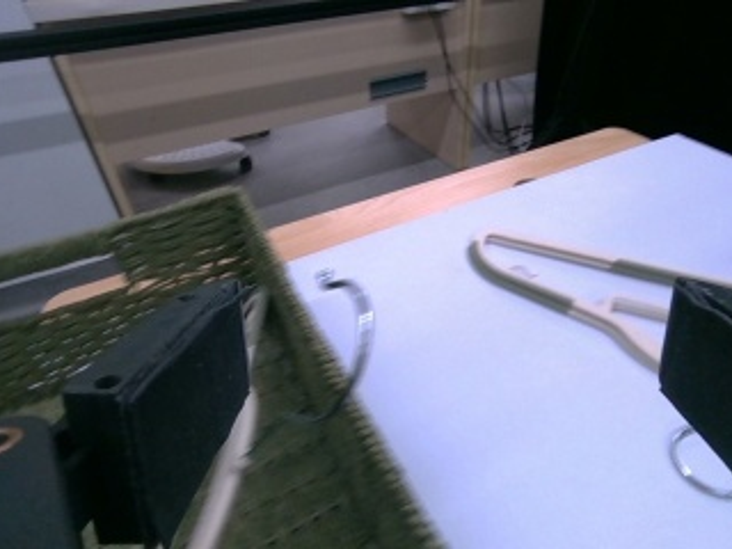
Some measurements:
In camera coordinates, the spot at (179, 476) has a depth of 73 millimeters.
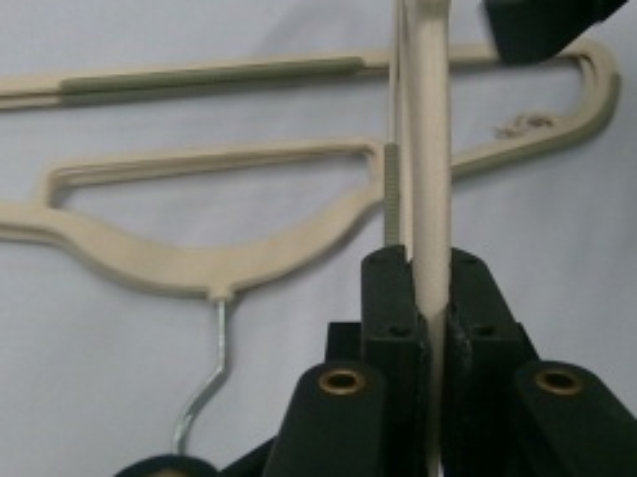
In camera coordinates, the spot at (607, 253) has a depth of 234 millimeters.
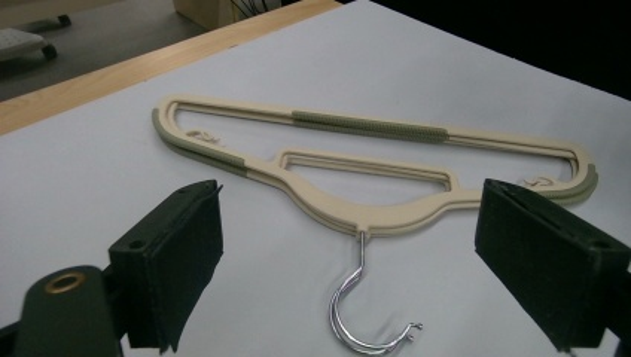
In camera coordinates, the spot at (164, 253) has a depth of 66 millimeters.
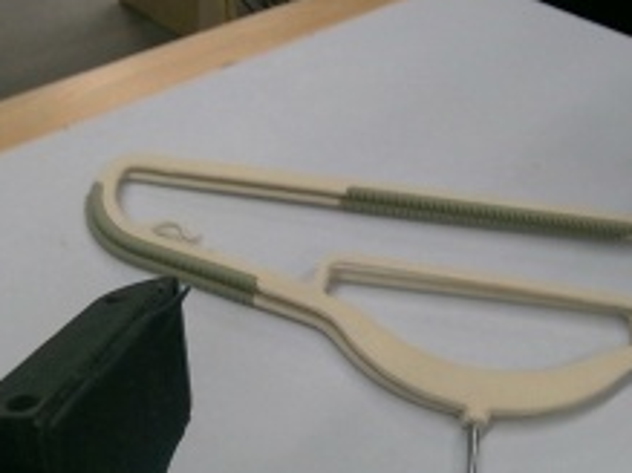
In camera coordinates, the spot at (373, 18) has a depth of 515 millimeters.
